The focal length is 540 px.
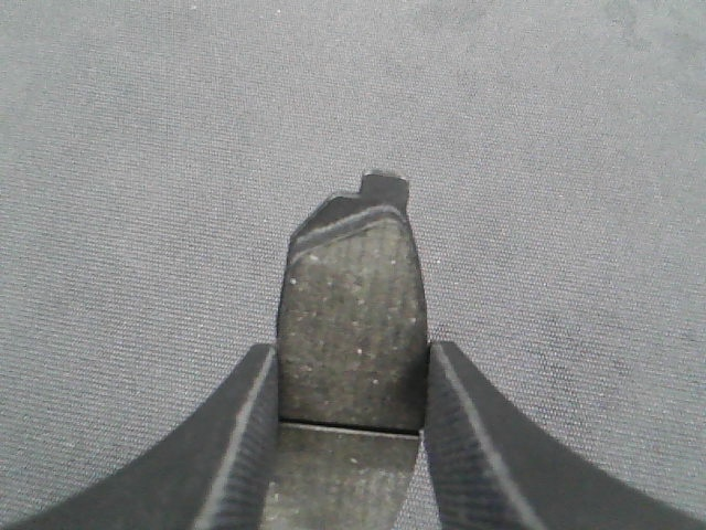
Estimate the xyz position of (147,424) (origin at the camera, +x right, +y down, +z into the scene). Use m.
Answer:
(-0.098, 0.085, 0.262)

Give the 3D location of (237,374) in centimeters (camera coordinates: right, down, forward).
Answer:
(-2.2, 2.5, 10.5)

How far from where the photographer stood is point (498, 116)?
1.108ft

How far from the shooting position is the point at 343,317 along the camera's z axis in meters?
0.119

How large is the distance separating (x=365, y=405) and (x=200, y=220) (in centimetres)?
21.1

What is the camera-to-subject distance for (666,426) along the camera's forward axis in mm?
267

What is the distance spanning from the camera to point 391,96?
343 mm

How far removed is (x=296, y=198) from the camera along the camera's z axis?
312 mm

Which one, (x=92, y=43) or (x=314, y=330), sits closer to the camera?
(x=314, y=330)

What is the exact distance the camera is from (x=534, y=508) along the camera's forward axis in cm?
6.4

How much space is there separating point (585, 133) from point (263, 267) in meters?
0.209

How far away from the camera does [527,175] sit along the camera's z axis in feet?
1.053

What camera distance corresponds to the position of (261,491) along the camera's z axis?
0.096 metres

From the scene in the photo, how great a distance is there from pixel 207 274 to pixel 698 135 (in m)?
0.301

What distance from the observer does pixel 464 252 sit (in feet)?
0.987

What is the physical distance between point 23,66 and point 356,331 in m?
0.339

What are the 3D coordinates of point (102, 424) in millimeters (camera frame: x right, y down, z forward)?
(-119, 85, 262)

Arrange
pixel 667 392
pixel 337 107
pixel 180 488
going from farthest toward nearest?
1. pixel 337 107
2. pixel 667 392
3. pixel 180 488

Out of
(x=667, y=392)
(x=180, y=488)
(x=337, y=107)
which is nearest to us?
(x=180, y=488)

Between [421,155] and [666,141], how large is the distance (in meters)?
0.148

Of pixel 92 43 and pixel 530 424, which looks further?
pixel 92 43

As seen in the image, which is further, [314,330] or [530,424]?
[314,330]

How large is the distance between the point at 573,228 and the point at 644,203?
0.046 meters
